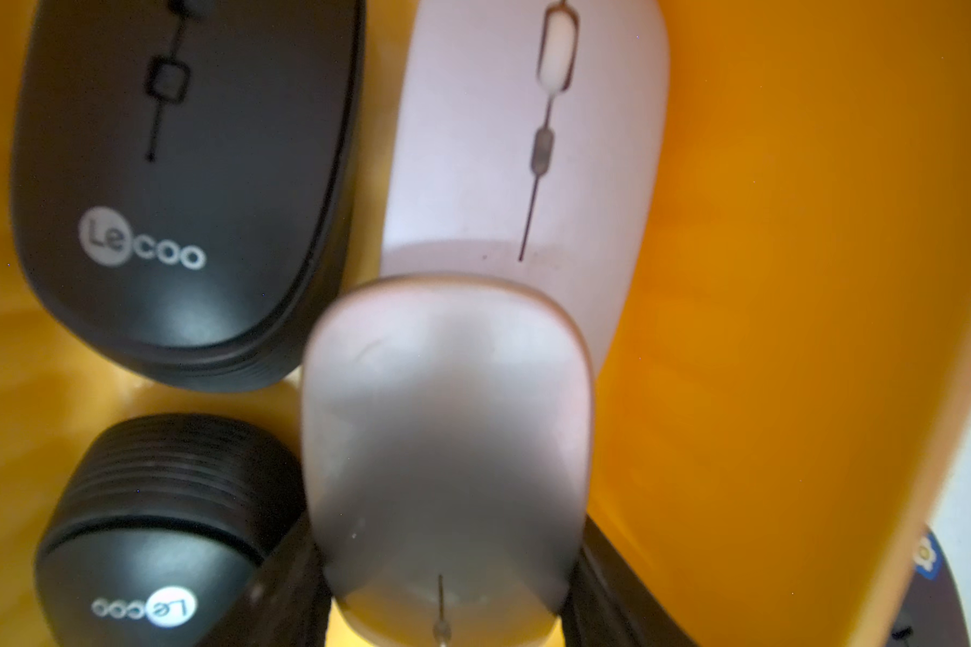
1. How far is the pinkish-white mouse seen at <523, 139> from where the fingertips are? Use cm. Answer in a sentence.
Distance from the claw tips to the pinkish-white mouse seen at <523, 139> is estimated at 8.9 centimetres.
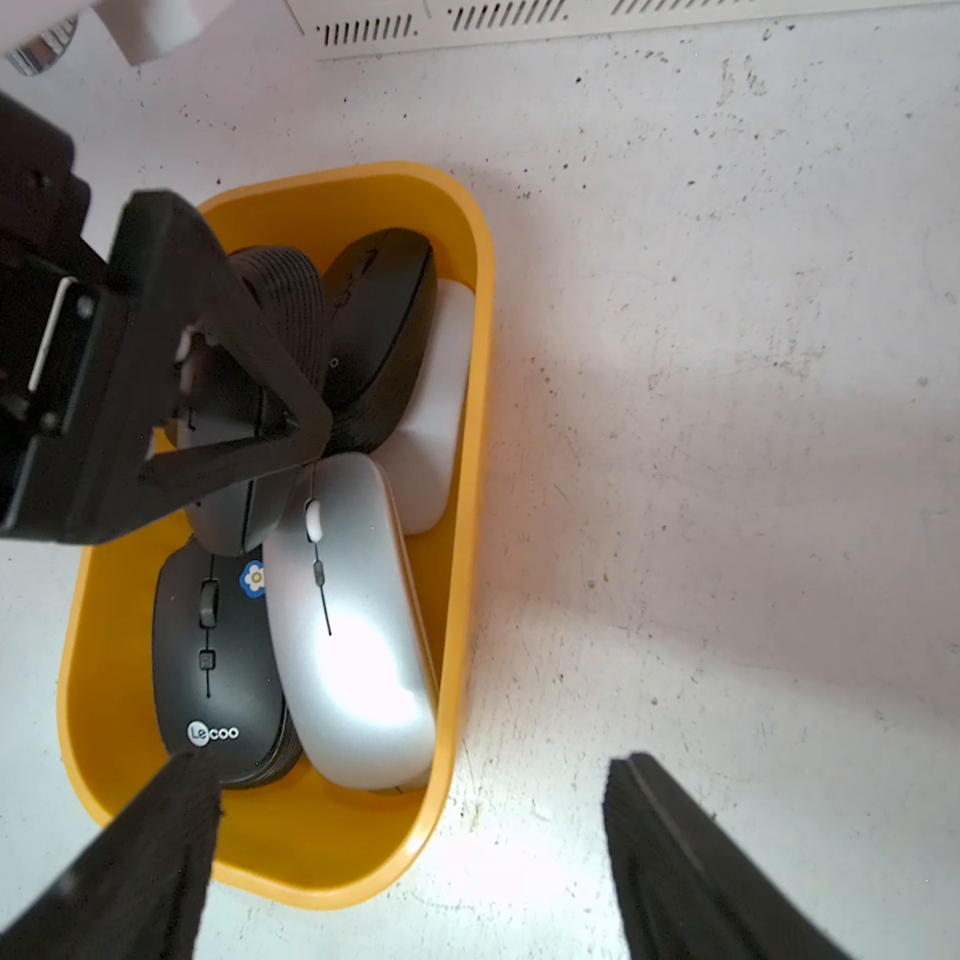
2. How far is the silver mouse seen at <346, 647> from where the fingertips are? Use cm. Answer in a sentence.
Distance from the claw tips to the silver mouse seen at <346, 647> is estimated at 9.1 centimetres.
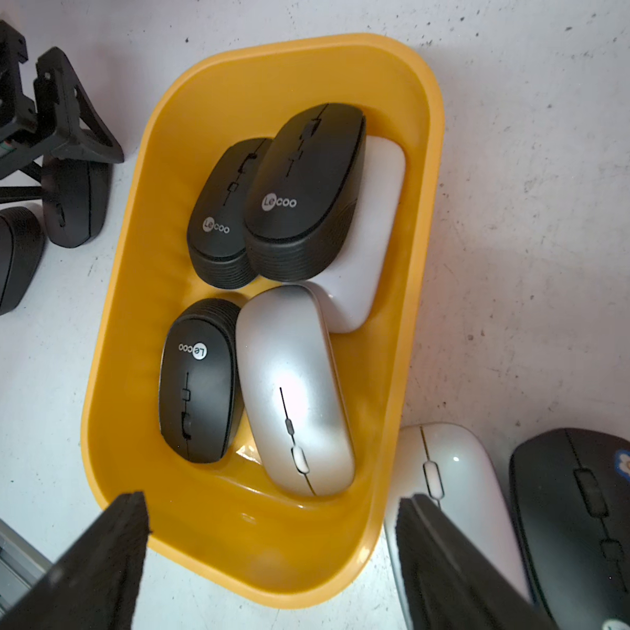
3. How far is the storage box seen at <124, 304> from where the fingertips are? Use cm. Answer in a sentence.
Distance from the claw tips to the storage box seen at <124, 304> is estimated at 16.1 centimetres.
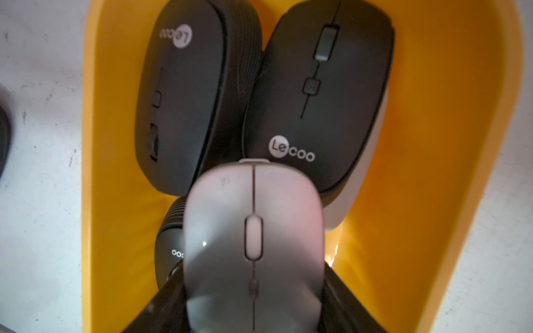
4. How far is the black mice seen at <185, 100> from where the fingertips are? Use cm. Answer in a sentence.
Distance from the claw tips to the black mice seen at <185, 100> is estimated at 8.5 centimetres.
